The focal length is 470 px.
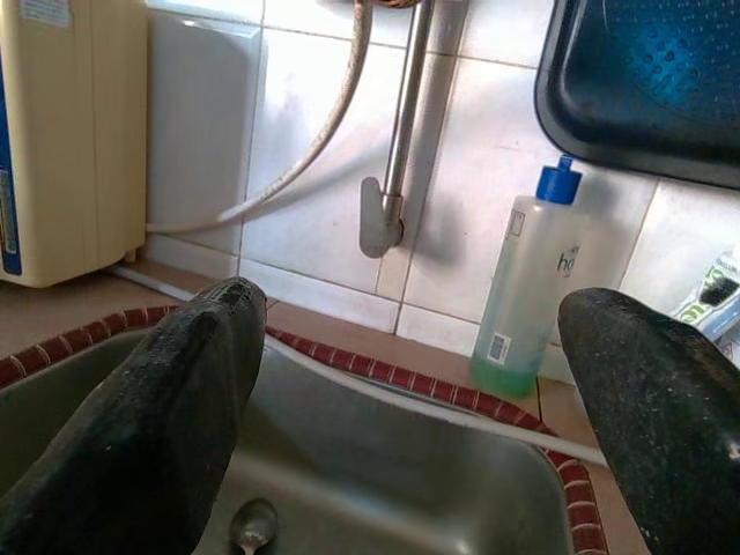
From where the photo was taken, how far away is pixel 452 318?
48.7cm

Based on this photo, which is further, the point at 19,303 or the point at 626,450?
the point at 19,303

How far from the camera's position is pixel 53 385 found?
368mm

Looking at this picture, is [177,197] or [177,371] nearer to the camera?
[177,371]

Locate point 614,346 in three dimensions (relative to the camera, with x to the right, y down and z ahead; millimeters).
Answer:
(44, 14, 81)

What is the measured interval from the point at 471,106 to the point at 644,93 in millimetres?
144

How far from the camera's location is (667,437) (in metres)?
0.066

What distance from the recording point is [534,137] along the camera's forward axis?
426 millimetres

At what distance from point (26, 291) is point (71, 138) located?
0.159 meters

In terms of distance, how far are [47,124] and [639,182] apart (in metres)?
0.513

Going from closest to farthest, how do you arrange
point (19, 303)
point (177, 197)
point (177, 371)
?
1. point (177, 371)
2. point (19, 303)
3. point (177, 197)

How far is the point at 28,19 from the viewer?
34.8 centimetres

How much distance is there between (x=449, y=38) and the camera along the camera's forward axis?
1.381 ft

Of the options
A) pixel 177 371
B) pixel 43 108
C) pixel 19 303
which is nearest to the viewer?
pixel 177 371

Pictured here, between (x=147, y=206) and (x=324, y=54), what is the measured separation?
0.279 metres

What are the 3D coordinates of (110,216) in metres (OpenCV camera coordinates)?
(-0.265, -0.053, 0.473)

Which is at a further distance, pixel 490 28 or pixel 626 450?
pixel 490 28

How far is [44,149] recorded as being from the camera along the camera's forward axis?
0.382m

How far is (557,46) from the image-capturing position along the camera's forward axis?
366 mm

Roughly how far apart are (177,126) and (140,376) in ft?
1.710

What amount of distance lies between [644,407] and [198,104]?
531 millimetres

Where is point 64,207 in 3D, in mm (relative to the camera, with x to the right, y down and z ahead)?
(-274, -55, 414)

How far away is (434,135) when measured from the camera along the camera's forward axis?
0.444 m
